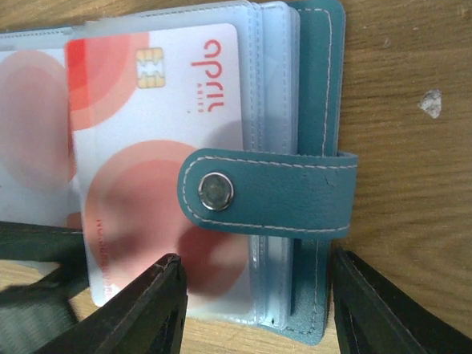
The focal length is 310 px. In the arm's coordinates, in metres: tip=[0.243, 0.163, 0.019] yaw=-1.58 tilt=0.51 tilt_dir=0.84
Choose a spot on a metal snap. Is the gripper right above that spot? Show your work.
Metal snap: pixel (216, 187)
Going straight down, the gripper lands at: (259, 270)
Gap right in the picture ~ -0.004 m
Gap up in the picture ~ 0.029 m
Picture right, in the arm's axes = (cos(yaw), sin(yaw)) = (cos(-1.58), sin(-1.58)) = (-0.009, -1.000)
Picture up, in the arm's axes = (-sin(yaw), cos(yaw)) = (1.000, -0.009)
Move = gap right * picture right + gap up * picture up = -0.004 * (-0.009, -1.000) + 0.029 * (1.000, -0.009) = (0.029, 0.004) m
Target = tip + move = (0.243, 0.163) + (0.029, 0.004) = (0.272, 0.167) m
Distance to move = sqrt(0.029**2 + 0.004**2) = 0.029 m
Lined up (within 0.02 m)? 0.029 >= 0.02, so no
